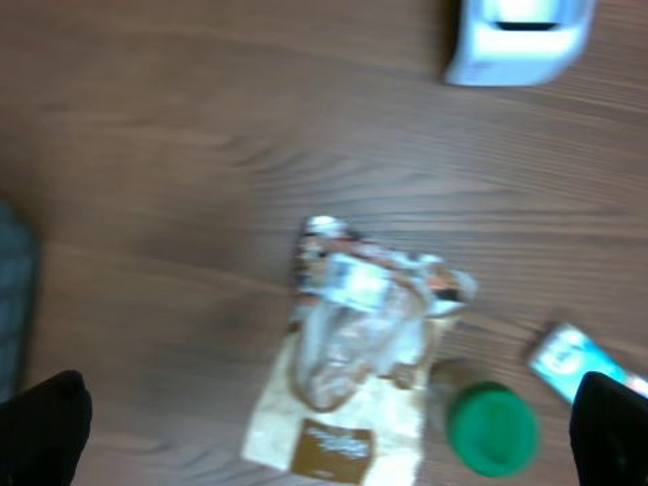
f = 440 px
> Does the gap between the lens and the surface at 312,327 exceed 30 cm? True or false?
true
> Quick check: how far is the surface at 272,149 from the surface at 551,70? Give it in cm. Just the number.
25.1
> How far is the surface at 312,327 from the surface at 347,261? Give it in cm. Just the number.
6.5
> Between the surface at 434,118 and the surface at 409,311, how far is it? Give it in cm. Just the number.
17.8
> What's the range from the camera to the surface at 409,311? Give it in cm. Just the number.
38.0
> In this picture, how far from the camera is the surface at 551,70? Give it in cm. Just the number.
37.9
